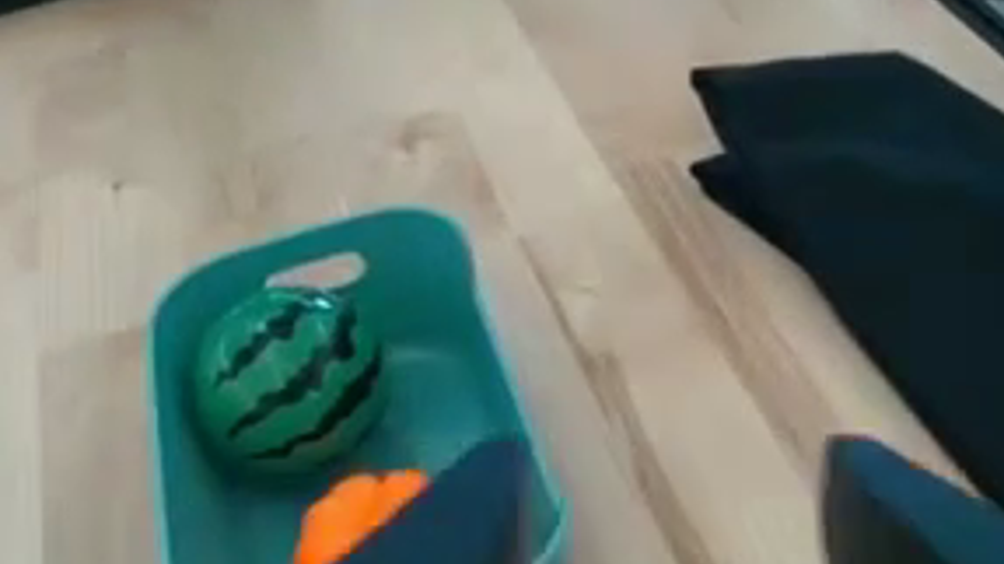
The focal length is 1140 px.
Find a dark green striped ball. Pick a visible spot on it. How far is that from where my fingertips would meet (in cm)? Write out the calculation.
Where the fingertips would meet: at (688, 496), depth ≈ 11.0 cm
Dark green striped ball: at (288, 373), depth ≈ 32.6 cm
Forward = object depth - fingertip depth = 32.6 - 11.0 = 21.6 cm
Right of the fingertips ≈ -9.5 cm
Down from the fingertips ≈ 0.2 cm
Distance = √(forward² + right² + down²) = √(21.6² + (-9.5)² + 0.2²) = 23.6 cm
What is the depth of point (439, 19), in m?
0.559
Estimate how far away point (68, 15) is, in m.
0.597
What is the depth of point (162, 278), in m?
0.445
